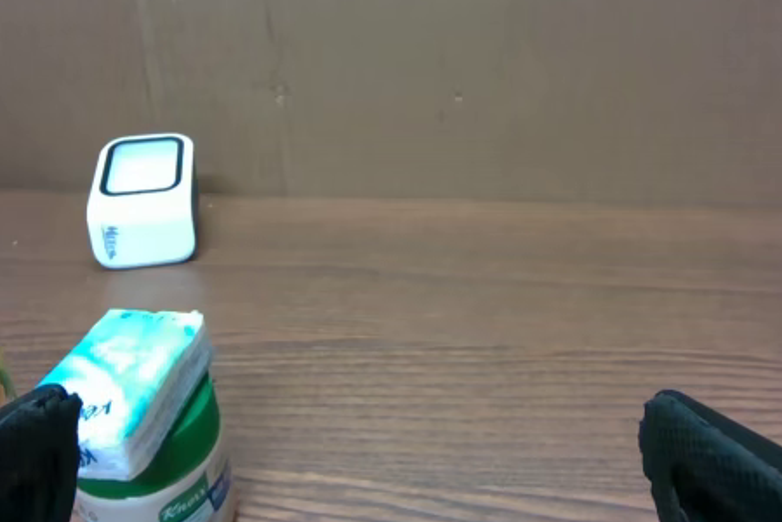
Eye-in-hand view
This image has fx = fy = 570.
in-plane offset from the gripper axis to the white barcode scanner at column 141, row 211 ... left: 20.6 cm, down: 13.3 cm
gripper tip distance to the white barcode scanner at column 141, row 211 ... 44.7 cm
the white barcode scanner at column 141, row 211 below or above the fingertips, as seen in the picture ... above
